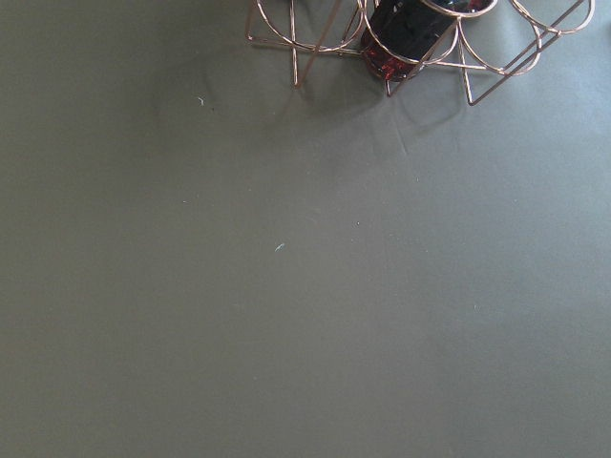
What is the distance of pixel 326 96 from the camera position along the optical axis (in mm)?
404

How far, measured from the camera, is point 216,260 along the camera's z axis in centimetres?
34.3

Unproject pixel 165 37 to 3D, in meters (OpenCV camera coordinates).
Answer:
(-0.118, -0.163, 0.373)

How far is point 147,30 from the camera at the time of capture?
370 mm

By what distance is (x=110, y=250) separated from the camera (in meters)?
0.323

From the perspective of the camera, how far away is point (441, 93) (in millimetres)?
441

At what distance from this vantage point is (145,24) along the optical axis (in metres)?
0.371

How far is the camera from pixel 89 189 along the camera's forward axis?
0.328m

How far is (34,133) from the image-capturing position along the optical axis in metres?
0.327

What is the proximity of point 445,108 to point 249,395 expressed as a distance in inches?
12.64

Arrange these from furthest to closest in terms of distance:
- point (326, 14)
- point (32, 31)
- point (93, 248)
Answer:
point (326, 14)
point (32, 31)
point (93, 248)

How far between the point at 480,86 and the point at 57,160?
0.398m

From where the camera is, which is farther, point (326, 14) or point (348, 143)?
point (326, 14)

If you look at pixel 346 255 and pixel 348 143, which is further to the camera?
pixel 348 143

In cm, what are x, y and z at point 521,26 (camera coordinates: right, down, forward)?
(24.0, -22.9, 49.2)

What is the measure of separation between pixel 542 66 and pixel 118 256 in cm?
47.4

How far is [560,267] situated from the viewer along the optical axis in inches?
17.02

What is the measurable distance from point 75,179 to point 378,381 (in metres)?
0.279

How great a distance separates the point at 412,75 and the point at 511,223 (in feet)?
0.558

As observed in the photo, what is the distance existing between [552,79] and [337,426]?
42.8 centimetres

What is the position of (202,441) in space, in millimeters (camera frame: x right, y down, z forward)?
(-72, 147, 311)

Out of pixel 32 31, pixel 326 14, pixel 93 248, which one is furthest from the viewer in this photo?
pixel 326 14
